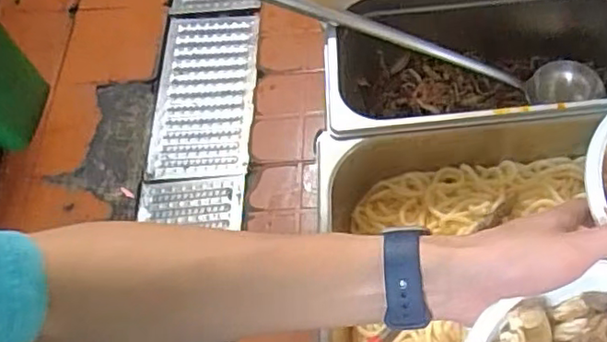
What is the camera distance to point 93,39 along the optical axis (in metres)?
2.325

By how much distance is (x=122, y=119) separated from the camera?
6.502 feet

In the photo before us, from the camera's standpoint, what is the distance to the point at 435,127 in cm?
51.6

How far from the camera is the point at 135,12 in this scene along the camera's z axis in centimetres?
227.5

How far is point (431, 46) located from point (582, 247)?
1.070 feet

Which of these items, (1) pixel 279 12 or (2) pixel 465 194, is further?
(1) pixel 279 12

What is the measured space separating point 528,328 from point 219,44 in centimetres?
188.3

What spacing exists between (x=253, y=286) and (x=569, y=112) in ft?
1.019

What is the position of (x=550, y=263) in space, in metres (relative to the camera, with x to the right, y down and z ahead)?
(0.138, 0.052, 0.322)

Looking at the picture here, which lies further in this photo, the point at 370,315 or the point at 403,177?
the point at 403,177

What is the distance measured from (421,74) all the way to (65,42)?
1954mm

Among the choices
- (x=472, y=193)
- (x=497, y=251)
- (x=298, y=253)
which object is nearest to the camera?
(x=497, y=251)

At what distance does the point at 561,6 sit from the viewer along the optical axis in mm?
612

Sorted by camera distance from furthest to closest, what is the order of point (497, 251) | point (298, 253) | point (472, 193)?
point (472, 193)
point (298, 253)
point (497, 251)

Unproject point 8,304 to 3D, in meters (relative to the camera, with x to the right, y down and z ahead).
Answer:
(-0.146, 0.068, 0.344)

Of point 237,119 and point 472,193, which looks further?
point 237,119

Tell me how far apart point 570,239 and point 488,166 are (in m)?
0.233

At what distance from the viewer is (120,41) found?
231.5cm

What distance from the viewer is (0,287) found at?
1.130 feet

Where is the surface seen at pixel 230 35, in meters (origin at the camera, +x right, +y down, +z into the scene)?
(-0.232, -0.459, 2.129)

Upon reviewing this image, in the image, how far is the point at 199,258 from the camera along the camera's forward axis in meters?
0.367

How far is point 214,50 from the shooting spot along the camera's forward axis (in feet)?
6.920

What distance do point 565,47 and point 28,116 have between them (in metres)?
1.648
